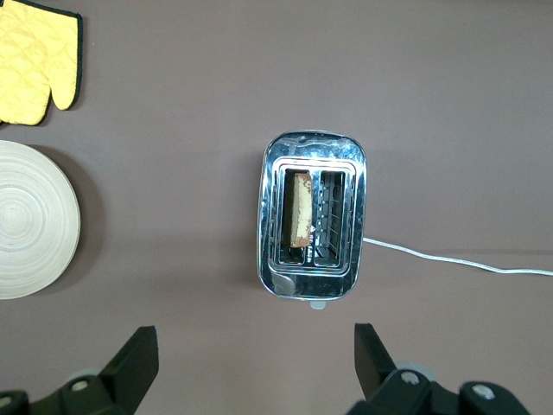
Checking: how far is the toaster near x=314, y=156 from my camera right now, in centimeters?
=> It's roughly 47.8 centimeters from the lens.
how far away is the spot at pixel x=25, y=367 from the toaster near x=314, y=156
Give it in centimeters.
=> About 73.1 centimeters apart.
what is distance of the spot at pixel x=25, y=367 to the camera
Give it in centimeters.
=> Its depth is about 68.5 centimeters.
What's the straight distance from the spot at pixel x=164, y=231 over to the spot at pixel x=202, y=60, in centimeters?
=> 34.4 centimeters
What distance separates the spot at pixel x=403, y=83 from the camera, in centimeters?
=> Around 64.8 centimeters.
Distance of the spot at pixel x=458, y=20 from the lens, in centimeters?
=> Roughly 64.0 centimeters.
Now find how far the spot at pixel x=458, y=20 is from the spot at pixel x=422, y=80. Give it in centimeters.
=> About 13.4 centimeters.
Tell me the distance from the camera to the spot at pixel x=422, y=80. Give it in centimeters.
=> 64.7 centimeters from the camera.
